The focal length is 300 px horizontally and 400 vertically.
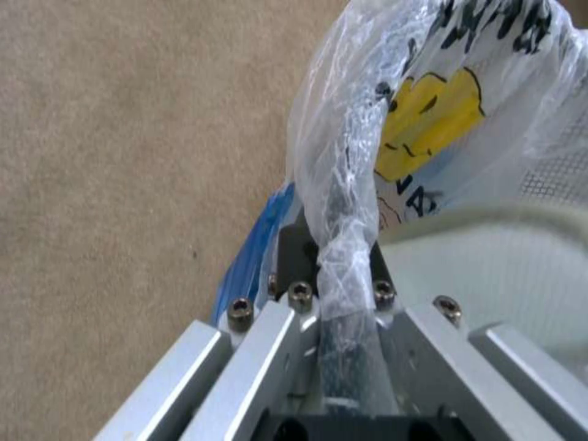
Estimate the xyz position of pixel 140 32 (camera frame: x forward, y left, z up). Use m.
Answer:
(0.401, 0.211, 0.194)

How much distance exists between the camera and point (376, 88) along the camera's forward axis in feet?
0.359

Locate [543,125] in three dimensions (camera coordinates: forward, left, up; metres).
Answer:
(0.162, -0.137, 0.040)

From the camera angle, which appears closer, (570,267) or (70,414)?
(570,267)

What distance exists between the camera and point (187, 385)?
7.0 cm

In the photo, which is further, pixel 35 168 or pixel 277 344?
pixel 35 168

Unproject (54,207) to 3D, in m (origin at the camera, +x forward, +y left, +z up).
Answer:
(0.323, 0.265, 0.012)

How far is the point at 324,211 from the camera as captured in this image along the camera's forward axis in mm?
109

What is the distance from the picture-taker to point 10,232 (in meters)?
0.303

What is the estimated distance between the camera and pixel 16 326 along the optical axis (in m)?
0.291

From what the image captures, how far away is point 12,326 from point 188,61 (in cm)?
30.9

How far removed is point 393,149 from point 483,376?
13.9cm

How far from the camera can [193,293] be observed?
36.2cm

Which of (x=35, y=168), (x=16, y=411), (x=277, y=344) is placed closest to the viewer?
(x=277, y=344)

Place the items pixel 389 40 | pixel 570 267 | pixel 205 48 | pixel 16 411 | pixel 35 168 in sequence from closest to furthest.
pixel 389 40 → pixel 570 267 → pixel 16 411 → pixel 35 168 → pixel 205 48

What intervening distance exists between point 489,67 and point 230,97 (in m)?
0.352

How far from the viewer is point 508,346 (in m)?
0.075

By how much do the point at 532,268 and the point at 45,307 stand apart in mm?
426

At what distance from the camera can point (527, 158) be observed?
0.575 ft

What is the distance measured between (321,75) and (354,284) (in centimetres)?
7.2

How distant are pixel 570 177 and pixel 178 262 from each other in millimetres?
361

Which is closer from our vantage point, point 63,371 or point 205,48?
point 63,371

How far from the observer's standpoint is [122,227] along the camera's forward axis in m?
0.346
